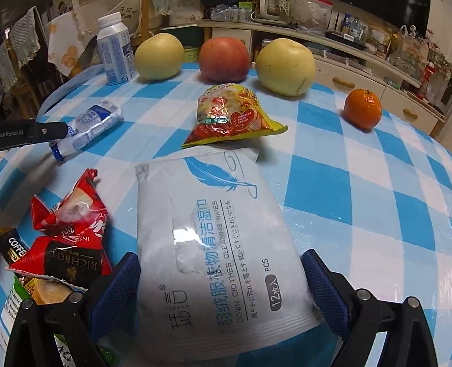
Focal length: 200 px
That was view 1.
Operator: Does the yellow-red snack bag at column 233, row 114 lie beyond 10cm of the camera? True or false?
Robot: True
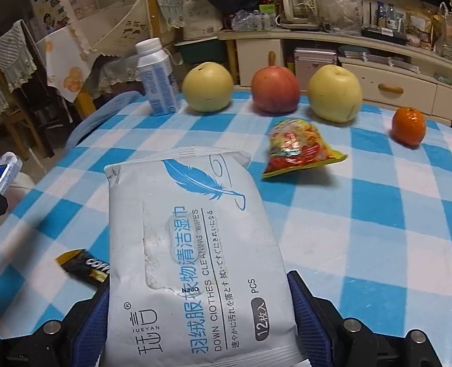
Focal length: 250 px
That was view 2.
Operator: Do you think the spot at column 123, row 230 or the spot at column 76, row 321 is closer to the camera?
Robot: spot at column 76, row 321
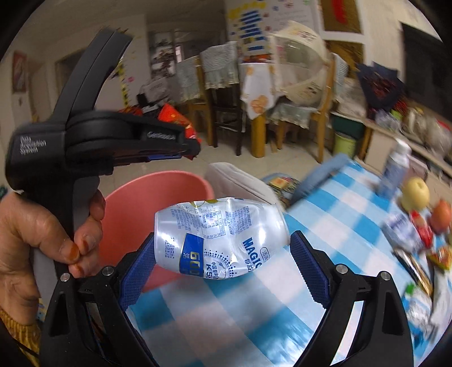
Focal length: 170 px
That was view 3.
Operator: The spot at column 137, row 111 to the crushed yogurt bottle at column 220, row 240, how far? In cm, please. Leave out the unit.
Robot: 307.1
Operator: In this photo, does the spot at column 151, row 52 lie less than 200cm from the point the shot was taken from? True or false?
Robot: False
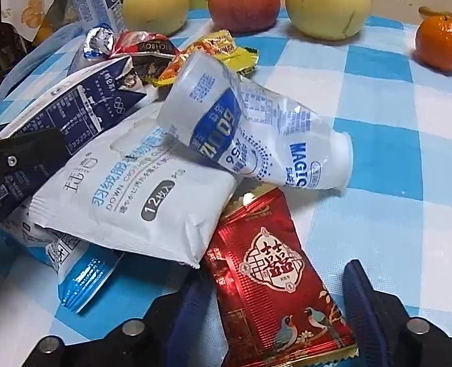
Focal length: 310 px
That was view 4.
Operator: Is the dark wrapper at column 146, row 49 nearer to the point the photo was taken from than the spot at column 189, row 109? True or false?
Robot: False
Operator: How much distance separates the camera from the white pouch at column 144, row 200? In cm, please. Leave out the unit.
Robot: 11.3
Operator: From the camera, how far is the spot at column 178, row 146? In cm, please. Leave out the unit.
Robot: 14.1
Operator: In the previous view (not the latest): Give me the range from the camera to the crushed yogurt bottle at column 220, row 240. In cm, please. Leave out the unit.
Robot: 10.8
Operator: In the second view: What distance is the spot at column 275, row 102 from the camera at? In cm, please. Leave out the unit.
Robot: 33.8
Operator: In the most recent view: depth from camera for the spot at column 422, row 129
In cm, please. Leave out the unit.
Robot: 16.4
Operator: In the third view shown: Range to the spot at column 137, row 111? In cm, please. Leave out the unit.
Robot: 245.0
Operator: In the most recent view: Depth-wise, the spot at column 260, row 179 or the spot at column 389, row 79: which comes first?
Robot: spot at column 260, row 179
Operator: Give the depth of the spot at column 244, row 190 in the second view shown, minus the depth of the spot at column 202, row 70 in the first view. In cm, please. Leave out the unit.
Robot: -11.8
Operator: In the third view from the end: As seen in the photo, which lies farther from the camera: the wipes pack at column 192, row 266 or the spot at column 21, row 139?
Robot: spot at column 21, row 139
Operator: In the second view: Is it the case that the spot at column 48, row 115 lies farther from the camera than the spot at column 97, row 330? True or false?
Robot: True
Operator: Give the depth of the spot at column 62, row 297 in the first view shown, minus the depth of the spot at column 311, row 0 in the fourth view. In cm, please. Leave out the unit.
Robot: -14.2
